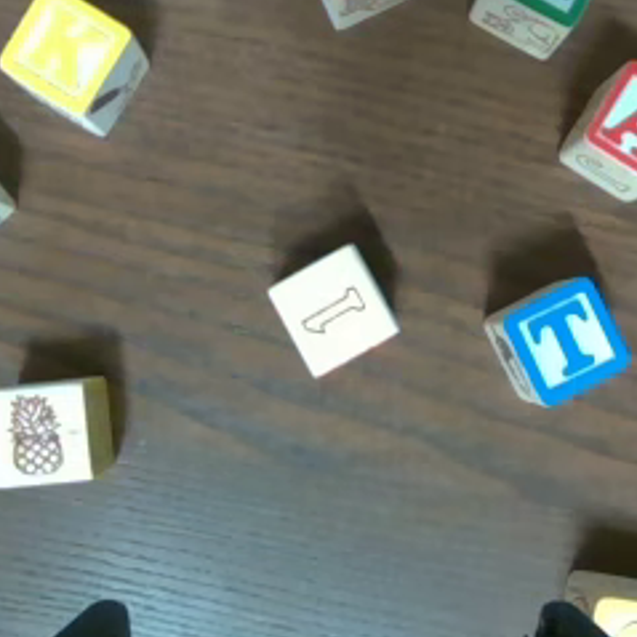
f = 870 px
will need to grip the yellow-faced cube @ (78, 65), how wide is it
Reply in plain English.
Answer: The breadth of the yellow-faced cube @ (78, 65) is about 3.8 cm.
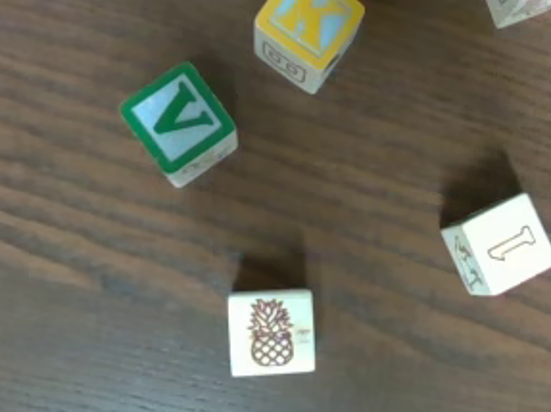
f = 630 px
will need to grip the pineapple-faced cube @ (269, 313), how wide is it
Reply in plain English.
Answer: The breadth of the pineapple-faced cube @ (269, 313) is about 2.9 cm.
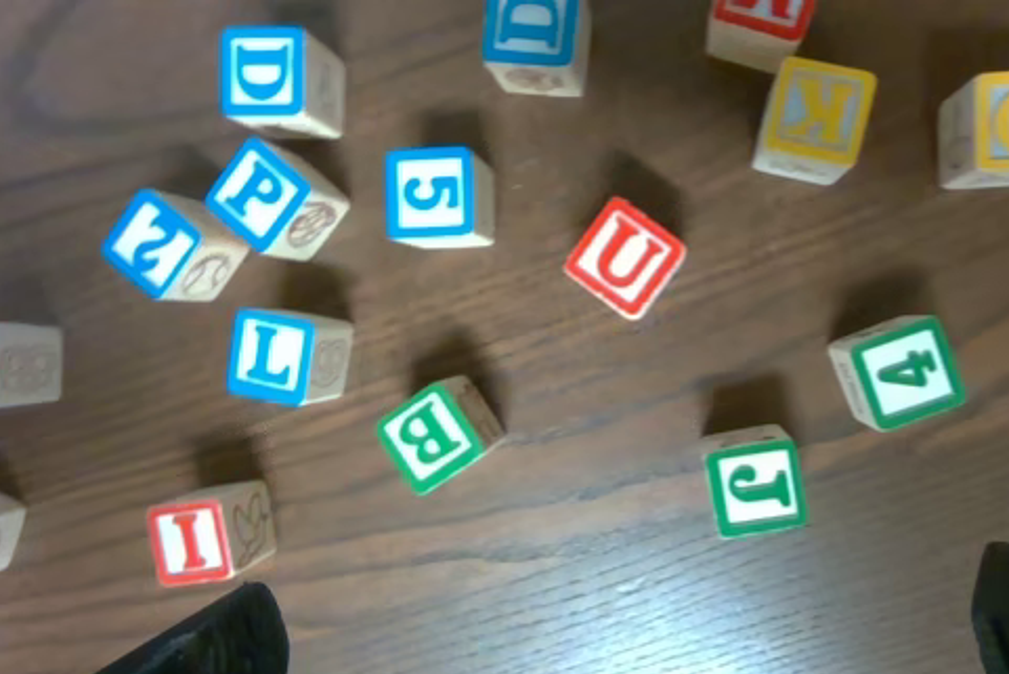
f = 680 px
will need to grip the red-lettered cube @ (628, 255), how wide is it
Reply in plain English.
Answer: The breadth of the red-lettered cube @ (628, 255) is about 3.1 cm.
